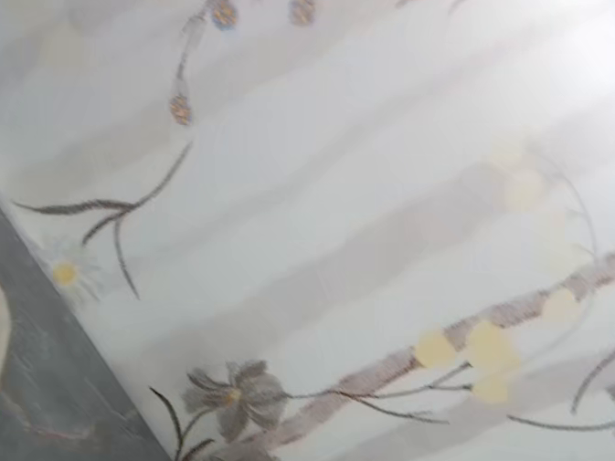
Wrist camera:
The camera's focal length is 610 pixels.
What distance separates the point at <591, 392> from the camera in mm? Format: JSON -> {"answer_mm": 583}
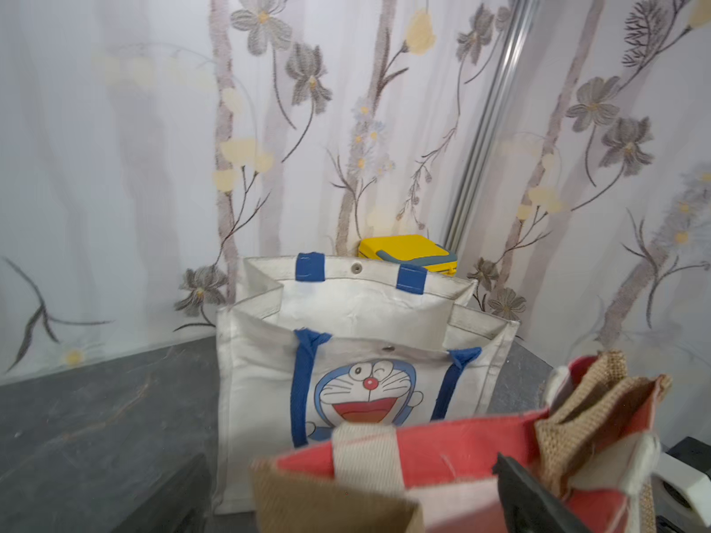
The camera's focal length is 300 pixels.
What distance separates the point at <437, 33> from the camera in mm? Format: JSON -> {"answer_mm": 550}
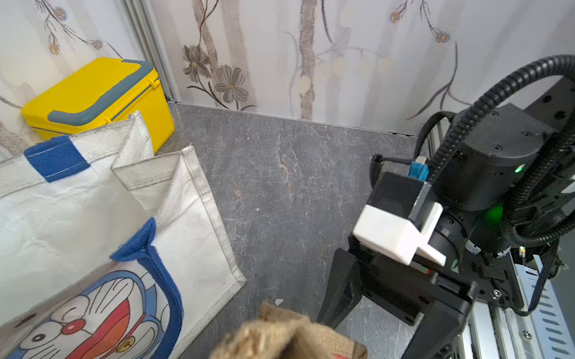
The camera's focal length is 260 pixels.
What distance separates the point at <197, 71> from the camera in mm? Format: JSON -> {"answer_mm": 630}
